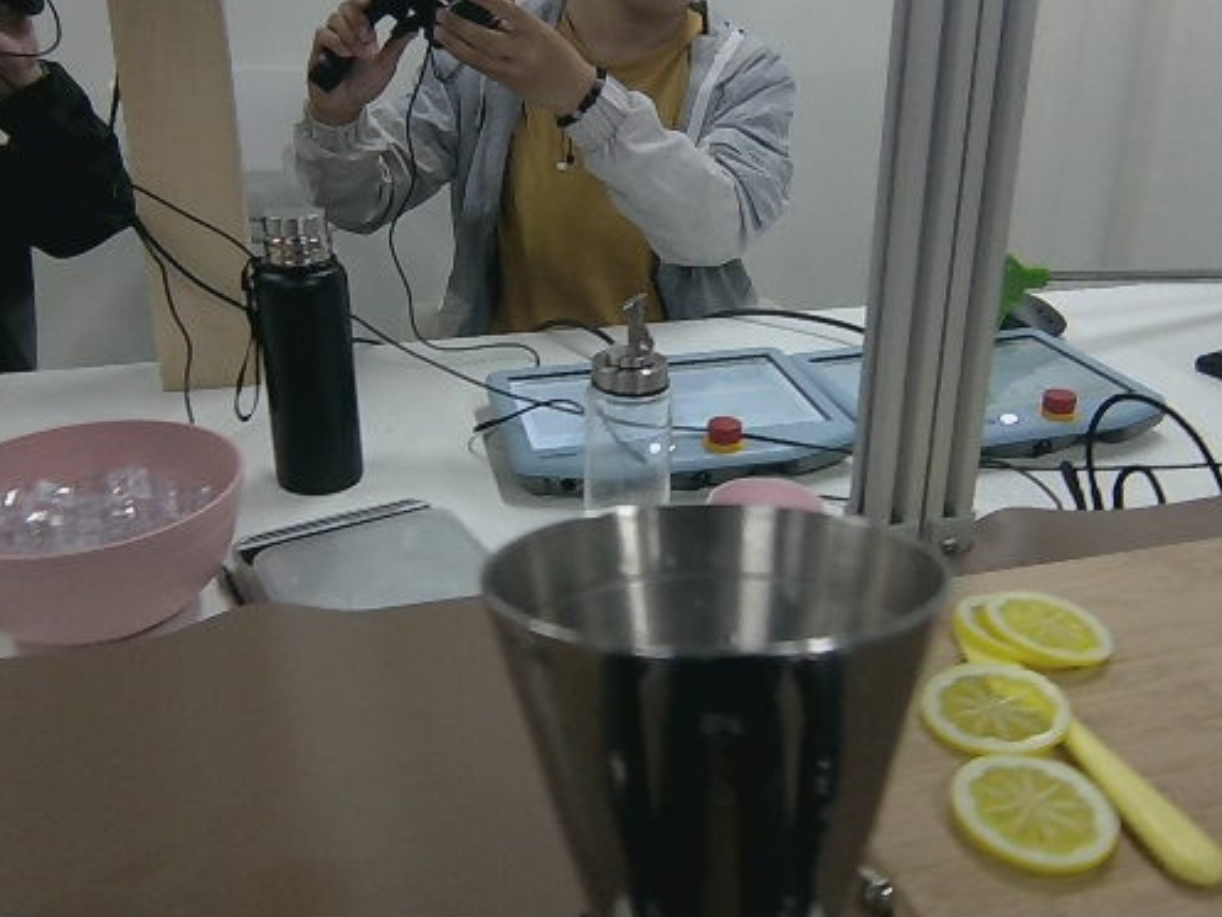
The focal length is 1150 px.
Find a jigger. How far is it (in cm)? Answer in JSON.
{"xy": [710, 661], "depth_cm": 17.0}
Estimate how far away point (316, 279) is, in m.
0.860
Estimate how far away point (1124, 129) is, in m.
2.470
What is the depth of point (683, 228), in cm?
128.4
